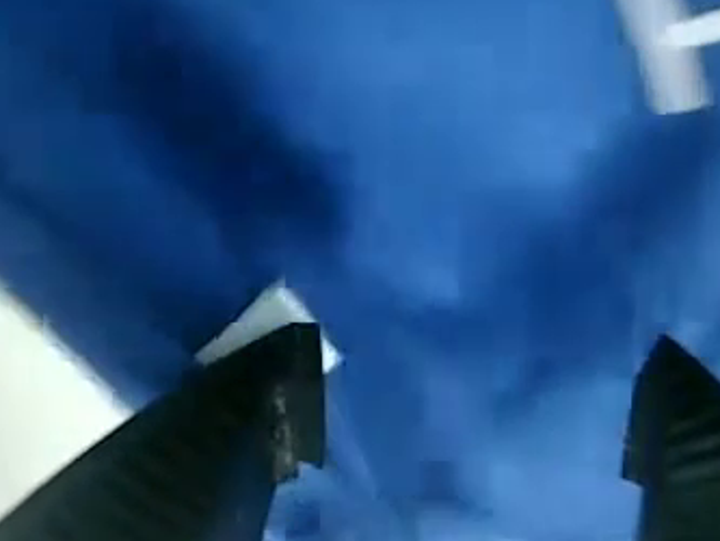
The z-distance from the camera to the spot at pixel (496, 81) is 13.1 centimeters.
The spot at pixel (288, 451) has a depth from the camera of 12.5 centimeters.
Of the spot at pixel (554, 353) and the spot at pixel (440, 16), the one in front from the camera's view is the spot at pixel (440, 16).
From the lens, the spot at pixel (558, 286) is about 15.1 centimeters away.
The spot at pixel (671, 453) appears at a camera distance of 10.7 centimeters.
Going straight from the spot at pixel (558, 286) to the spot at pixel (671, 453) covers 4.7 centimeters.
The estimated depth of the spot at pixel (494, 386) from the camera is 16.1 centimeters.
